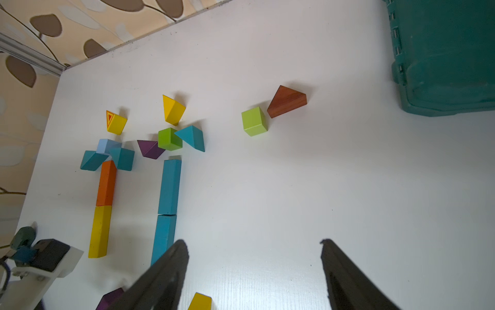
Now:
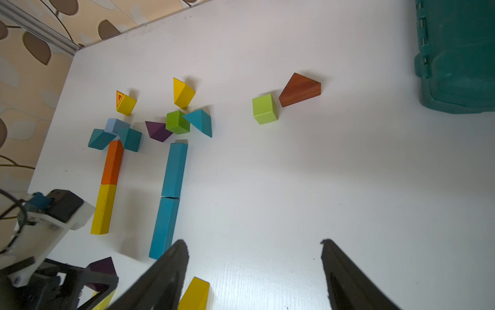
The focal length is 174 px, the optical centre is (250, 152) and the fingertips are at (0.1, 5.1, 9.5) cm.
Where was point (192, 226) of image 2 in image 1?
[191, 241]
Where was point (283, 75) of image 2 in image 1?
[269, 87]
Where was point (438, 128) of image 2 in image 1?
[418, 130]
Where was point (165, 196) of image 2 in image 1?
[162, 214]
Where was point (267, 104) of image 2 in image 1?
[256, 117]
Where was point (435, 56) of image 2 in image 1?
[409, 65]
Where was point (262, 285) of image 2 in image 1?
[263, 296]
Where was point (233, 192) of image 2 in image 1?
[229, 204]
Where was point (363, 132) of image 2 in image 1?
[349, 137]
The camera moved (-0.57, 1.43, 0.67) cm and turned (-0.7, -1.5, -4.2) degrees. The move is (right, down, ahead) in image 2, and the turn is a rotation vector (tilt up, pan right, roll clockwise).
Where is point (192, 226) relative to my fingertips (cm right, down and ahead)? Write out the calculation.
In image 1: (191, 241)
Lens distortion: small
Corrected for the turn = (191, 241) rotated by (0.7, 1.5, 4.2) degrees = (190, 233)
Shift in y = 233 - 226 = 7 px, too small to triangulate
Depth ≈ 28.3 cm
Right of the camera ≈ -9.5 cm
Down from the camera ≈ 11.3 cm
From the fingertips = (right, down, depth) - fingertips = (-9.5, 11.3, 28.3) - (0.1, 5.1, 9.5) = (-9.6, 6.2, 18.8) cm
If I closed now, would that point be between the fingertips? no
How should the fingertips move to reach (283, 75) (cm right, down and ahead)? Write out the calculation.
In image 1: (269, 87)
Lens distortion: small, but non-square pixels can throw off triangulation
Depth ≈ 29.0 cm
Right of the camera ≈ 5.4 cm
Down from the camera ≈ -11.9 cm
From the fingertips = (right, down, depth) - fingertips = (5.4, -11.9, 29.0) - (0.1, 5.1, 9.5) = (5.3, -17.0, 19.5) cm
If I closed now, would that point be between the fingertips? no
